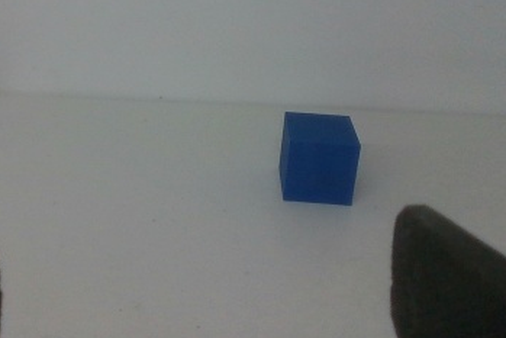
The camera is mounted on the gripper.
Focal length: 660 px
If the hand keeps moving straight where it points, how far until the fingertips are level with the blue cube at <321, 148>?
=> The blue cube at <321, 148>: 33.1 cm.
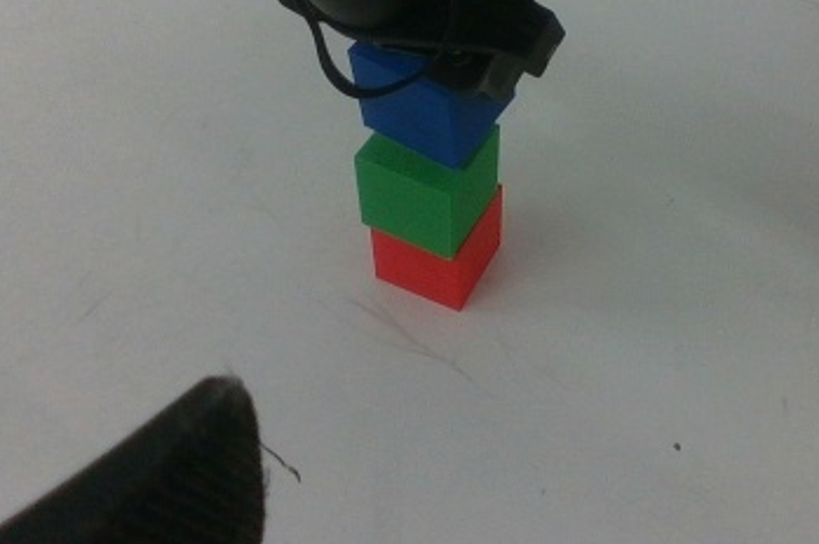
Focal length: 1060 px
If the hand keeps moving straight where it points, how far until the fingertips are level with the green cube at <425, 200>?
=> The green cube at <425, 200>: 35.4 cm.
